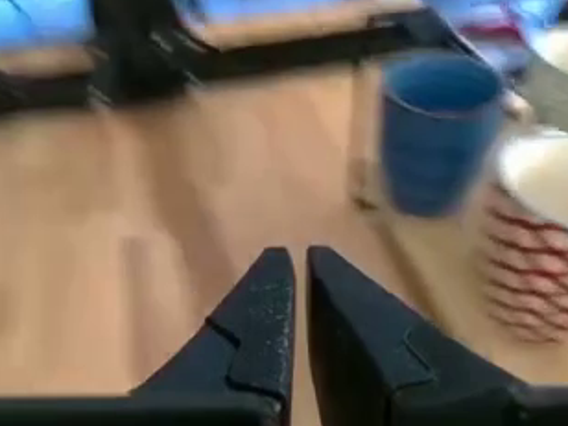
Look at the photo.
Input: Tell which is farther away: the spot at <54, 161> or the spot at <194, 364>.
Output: The spot at <54, 161>
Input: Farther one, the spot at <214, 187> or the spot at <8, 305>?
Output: The spot at <214, 187>
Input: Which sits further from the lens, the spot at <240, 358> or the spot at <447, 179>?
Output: The spot at <447, 179>
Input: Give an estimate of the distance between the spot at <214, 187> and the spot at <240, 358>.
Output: 19.7 inches
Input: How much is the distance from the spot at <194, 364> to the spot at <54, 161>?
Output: 22.8 inches
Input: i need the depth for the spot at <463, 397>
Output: 2.3 inches
